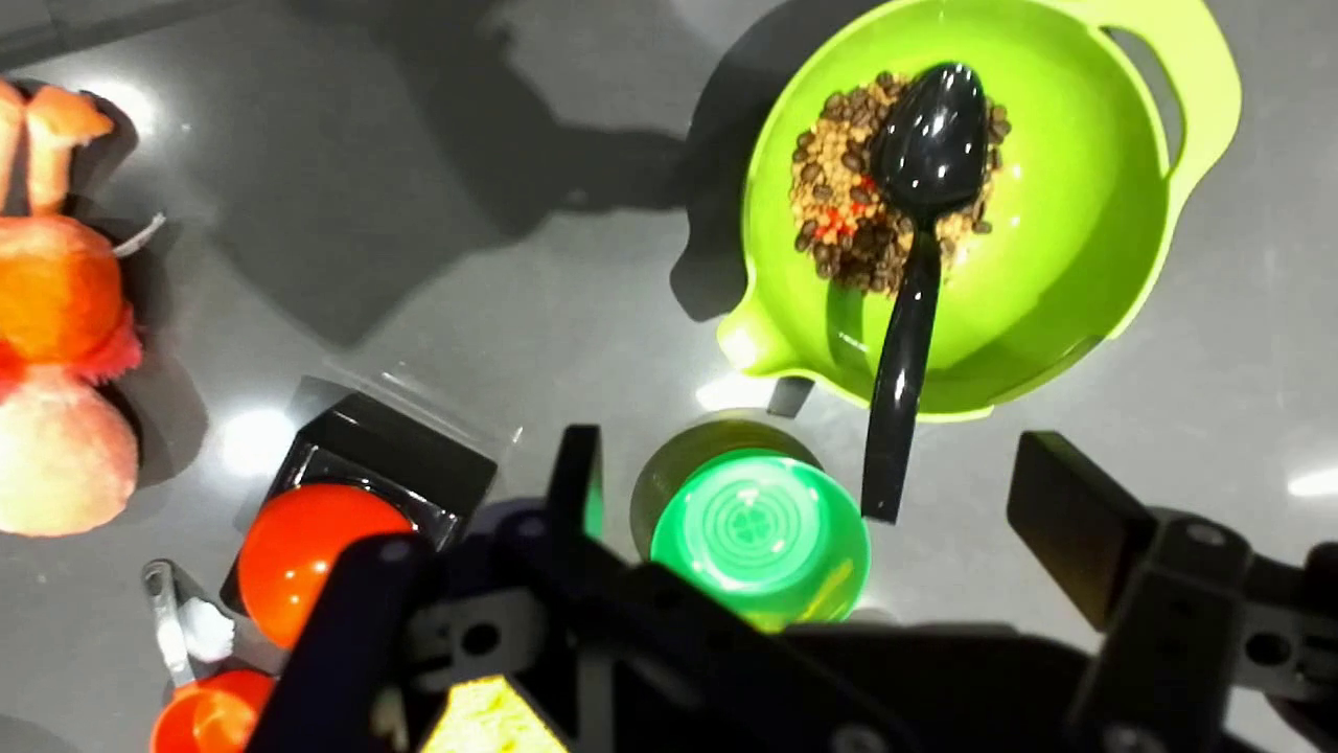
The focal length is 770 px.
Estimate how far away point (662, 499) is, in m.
0.45
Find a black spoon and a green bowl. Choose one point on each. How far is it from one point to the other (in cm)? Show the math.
Black spoon: at (918, 294), depth ≈ 34.9 cm
Green bowl: at (1087, 240), depth ≈ 38.4 cm
Gap across the image ≈ 10.1 cm
Depth gap = 38.4 - 34.9 = 3.5 cm
Distance = √(gap across the image² + depth gap²) = √(10.1² + 3.5²) = 10.7 cm
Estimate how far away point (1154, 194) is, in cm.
34.1
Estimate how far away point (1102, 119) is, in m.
0.35
